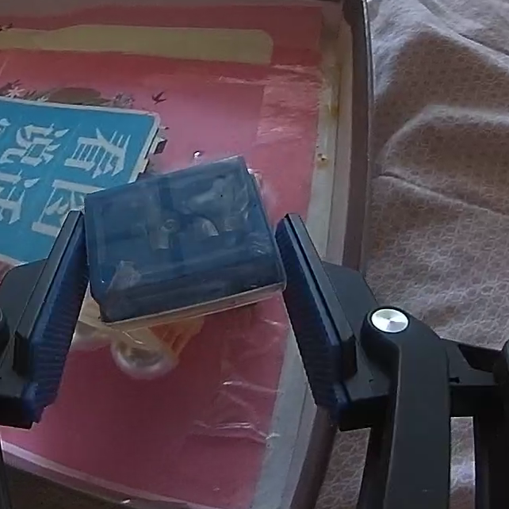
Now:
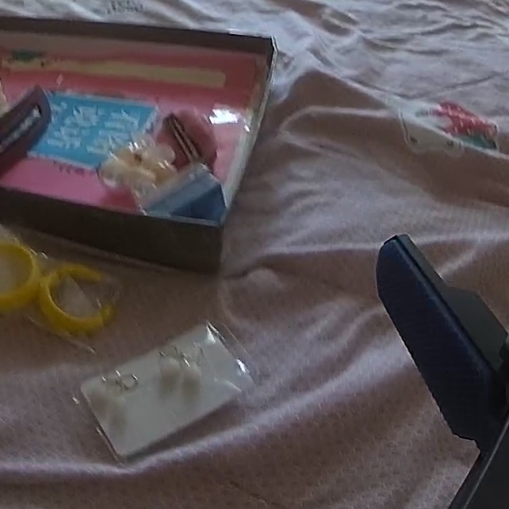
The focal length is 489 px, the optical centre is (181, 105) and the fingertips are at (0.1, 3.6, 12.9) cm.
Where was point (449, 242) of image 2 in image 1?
out of view
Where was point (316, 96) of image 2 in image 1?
[438, 83]
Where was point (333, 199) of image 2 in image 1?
[493, 325]
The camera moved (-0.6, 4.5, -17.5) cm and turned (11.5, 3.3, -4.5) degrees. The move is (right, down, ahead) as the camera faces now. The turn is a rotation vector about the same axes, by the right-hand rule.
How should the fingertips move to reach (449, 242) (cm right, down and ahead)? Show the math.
Match in image 1: out of view, so can't triangulate
Depth by eye ~ 22.7 cm
Right of the camera ~ 14.4 cm
Down from the camera ~ 7.4 cm
Offset = (right, down, depth) - fingertips = (14.4, 7.4, 22.7) - (0.1, 3.6, 12.9) = (14.3, 3.8, 9.8) cm
Between the fingers? no
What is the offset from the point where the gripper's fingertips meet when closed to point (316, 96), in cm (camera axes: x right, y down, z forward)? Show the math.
Match in image 1: (438, 83)
Lens distortion: significant, but it mostly cancels in the depth
Without the rotation = (438, 83) rotated by (-11.5, -3.3, 4.5) degrees = (404, 200)
Disparity in y = 200 - 96 = 104 px
Pixels from centre = 200 - 105 = 95 px
Depth = (focal length * move down - pixels from centre * move ahead) / disparity = (489 * 4.5 - 95 * (-17.5)) / 104 = (2200.5 - (-1662.5)) / 104 = 3863 / 104 = 37.1 cm
Right of the camera ~ 10.5 cm
Down from the camera ~ -0.7 cm
Offset = (right, down, depth) - fingertips = (10.5, -0.7, 37.1) - (0.1, 3.6, 12.9) = (10.4, -4.3, 24.2) cm
Between the fingers? no
